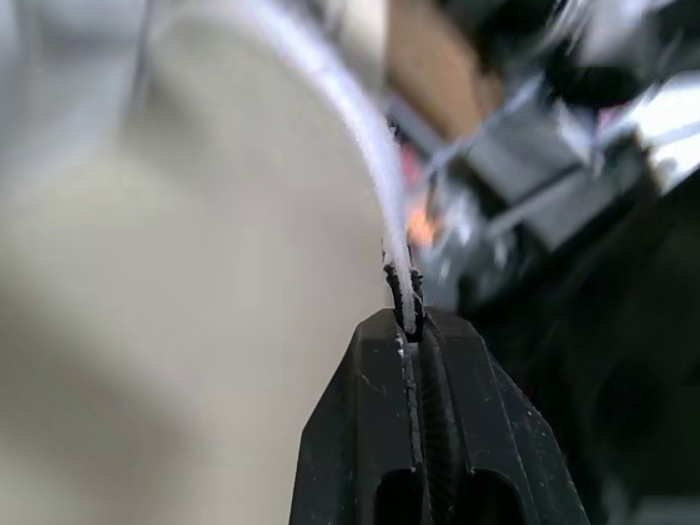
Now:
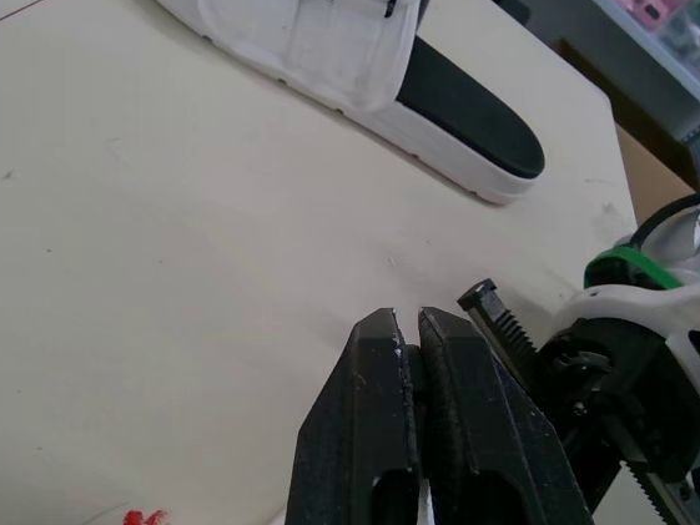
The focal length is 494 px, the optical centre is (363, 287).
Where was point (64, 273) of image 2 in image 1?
out of view
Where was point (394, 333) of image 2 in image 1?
on the gripper
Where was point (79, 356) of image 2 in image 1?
out of view
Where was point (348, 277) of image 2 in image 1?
out of view
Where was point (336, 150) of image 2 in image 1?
out of view
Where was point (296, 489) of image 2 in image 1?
on the gripper
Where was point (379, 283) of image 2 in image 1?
out of view
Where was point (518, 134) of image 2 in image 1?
out of view
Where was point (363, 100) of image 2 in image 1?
out of view
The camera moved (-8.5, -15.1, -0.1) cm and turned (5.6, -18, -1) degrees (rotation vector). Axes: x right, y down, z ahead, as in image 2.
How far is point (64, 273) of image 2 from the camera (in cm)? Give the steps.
Same point in image 1: out of view, so can't triangulate
Estimated depth ≈ 14.9 cm
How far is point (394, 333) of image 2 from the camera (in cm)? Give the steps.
Same point in image 1: it moves with the camera, so can't triangulate
Estimated depth ≈ 8.1 cm
